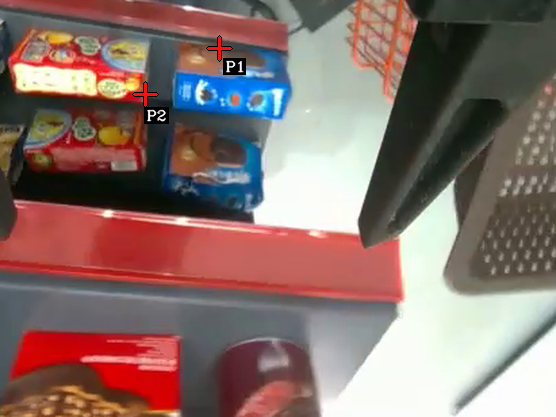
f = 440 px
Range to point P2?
About 0.51m
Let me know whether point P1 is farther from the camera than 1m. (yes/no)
No
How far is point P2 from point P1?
About 0.11m
